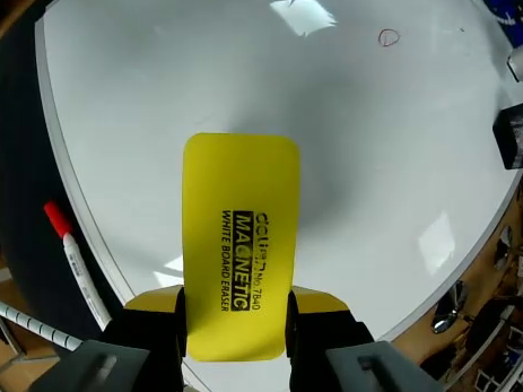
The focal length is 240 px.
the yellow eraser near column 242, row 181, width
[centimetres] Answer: 4.3cm
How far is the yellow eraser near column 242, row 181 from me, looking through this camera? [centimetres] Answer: 8.9cm
